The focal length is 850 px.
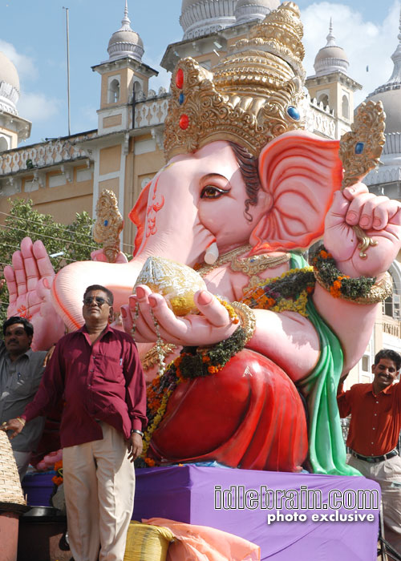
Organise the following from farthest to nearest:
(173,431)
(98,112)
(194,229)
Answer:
1. (98,112)
2. (194,229)
3. (173,431)

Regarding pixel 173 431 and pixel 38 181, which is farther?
pixel 38 181

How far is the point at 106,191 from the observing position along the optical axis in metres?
6.40

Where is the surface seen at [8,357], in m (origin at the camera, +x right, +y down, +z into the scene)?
(-1.11, 0.45, 4.91)

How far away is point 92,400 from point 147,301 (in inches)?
25.1

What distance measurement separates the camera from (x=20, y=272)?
243 inches

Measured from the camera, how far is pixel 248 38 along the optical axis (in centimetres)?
650

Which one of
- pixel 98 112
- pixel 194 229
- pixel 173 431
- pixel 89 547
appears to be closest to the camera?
pixel 89 547

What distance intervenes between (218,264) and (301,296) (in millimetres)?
744

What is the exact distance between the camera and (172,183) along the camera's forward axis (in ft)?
18.4

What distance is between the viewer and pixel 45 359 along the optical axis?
515cm

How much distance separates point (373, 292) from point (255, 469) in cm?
119

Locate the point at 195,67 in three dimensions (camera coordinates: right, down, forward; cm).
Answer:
(-4, -144, 574)

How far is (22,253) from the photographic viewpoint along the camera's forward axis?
20.2ft

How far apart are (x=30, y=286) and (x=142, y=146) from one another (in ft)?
53.2

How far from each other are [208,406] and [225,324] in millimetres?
471

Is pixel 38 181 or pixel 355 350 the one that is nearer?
pixel 355 350

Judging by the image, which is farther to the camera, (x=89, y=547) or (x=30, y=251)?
(x=30, y=251)

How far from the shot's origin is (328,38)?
25.1 m

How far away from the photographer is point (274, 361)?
4.79 metres

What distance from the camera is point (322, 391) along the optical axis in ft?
16.1

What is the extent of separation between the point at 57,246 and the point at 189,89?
9.88 meters

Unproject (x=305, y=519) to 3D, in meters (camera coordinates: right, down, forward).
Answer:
(0.58, 1.32, 4.67)
